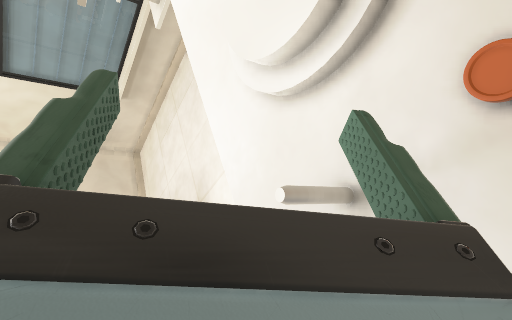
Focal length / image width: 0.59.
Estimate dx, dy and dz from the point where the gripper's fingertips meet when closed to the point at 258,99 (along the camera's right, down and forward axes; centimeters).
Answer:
(1.3, -10.3, 49.6)

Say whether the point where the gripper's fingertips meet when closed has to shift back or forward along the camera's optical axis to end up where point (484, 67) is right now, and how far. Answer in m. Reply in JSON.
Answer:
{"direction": "forward", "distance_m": 0.158}

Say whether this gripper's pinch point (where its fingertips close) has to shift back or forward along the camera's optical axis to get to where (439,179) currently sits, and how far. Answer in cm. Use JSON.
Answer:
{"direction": "forward", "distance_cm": 20.1}

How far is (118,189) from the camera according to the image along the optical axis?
4086mm

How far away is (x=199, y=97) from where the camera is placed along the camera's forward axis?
304.4 centimetres

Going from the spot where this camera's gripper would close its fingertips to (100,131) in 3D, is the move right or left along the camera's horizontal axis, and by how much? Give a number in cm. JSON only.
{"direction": "left", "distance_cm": 5.2}

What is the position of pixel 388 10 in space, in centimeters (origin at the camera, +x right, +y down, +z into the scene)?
(18.1, -20.4, 41.8)

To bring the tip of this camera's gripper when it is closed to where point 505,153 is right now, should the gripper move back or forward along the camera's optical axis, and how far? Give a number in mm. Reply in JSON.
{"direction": "forward", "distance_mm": 154}

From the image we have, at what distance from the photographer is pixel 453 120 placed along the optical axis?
0.344 metres

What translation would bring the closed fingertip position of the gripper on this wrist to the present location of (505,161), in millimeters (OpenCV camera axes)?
(255, 26, 153)

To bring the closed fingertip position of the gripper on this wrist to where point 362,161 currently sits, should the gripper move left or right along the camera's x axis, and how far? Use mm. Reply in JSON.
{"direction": "right", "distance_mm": 56}

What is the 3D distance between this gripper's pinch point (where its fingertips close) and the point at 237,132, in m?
0.556

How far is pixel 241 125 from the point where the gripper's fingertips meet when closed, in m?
0.545

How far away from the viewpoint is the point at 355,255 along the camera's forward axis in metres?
0.064

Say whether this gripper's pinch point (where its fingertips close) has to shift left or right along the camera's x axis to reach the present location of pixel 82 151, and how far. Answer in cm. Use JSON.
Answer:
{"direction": "left", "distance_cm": 5.1}

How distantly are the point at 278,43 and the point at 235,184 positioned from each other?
1.069 feet

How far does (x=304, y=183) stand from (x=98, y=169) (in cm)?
420.7

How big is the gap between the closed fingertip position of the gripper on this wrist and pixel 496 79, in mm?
290

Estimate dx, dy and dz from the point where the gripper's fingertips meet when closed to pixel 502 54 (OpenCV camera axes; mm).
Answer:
(246, -77, 146)

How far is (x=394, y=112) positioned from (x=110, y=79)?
36.6 centimetres
